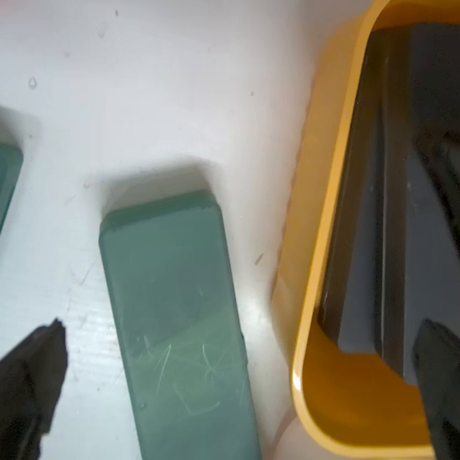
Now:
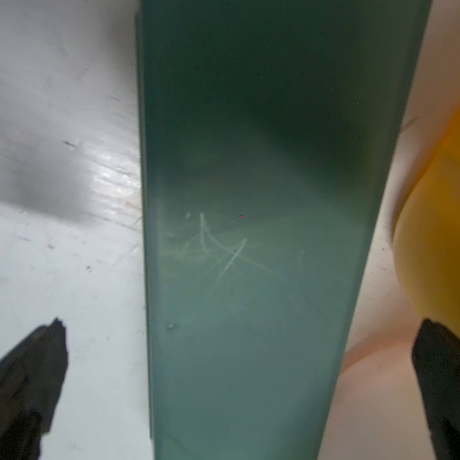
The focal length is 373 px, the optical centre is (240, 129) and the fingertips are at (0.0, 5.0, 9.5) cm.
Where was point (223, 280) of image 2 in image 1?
[165, 371]
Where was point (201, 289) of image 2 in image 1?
[154, 383]
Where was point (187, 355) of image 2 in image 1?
[156, 422]
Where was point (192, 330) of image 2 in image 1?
[154, 405]
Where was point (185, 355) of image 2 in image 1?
[155, 422]
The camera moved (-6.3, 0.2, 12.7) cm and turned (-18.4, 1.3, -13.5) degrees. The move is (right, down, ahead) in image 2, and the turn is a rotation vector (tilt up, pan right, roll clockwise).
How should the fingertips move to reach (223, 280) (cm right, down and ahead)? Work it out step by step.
In image 1: (165, 371)
Lens distortion: small
Corrected for the turn = (165, 371) rotated by (18.4, -1.3, 13.5) degrees = (131, 207)
Parallax in x = 131 - 223 = -92 px
Pixels from centre = 131 - 240 = -109 px
Depth = (focal length × move right - pixels from centre × move ahead) / parallax = (373 × (-6.3) - (-109) × 12.7) / (-92) = (-2349.9 - (-1384.3)) / (-92) = -965.6 / (-92) = 10.5 cm
Right of the camera ≈ -0.5 cm
Down from the camera ≈ 4.0 cm
Offset = (right, down, depth) - fingertips = (-0.5, 4.0, 10.5) - (0.0, 5.0, 9.5) = (-0.5, -1.0, 1.0) cm
If I closed now, would that point be between the fingertips? maybe
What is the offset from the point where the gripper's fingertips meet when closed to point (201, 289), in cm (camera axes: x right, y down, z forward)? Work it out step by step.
In image 1: (154, 383)
Lens distortion: small
Corrected for the turn = (154, 383) rotated by (18.4, -1.3, 13.5) degrees = (120, 214)
Parallax in x = 120 - 201 = -81 px
Pixels from centre = 120 - 240 = -120 px
Depth = (focal length × move right - pixels from centre × move ahead) / parallax = (373 × (-6.3) - (-120) × 12.7) / (-81) = (-2349.9 - (-1524)) / (-81) = -825.9 / (-81) = 10.2 cm
Right of the camera ≈ -1.1 cm
Down from the camera ≈ 4.1 cm
Offset = (right, down, depth) - fingertips = (-1.1, 4.1, 10.2) - (0.0, 5.0, 9.5) = (-1.1, -0.9, 0.7) cm
If I closed now, would that point be between the fingertips? maybe
